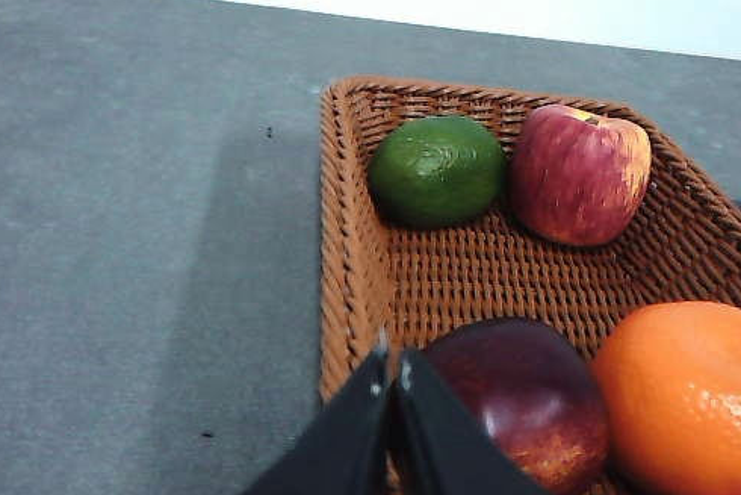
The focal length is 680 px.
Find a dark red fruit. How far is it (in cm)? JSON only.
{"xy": [523, 400], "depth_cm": 19.7}
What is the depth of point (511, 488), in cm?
8.1
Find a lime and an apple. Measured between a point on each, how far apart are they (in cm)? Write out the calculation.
Lime: pixel (437, 170), depth: about 33.8 cm
Apple: pixel (579, 173), depth: about 33.7 cm
Offset across the image: about 7.0 cm
Depth offset = 33.8 - 33.7 = 0.1 cm
Straight-line distance = sqrt(offset across the image^2 + depth offset^2) = sqrt(7.0^2 + 0.1^2) = 7.0 cm
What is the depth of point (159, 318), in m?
0.30
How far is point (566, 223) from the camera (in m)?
0.35
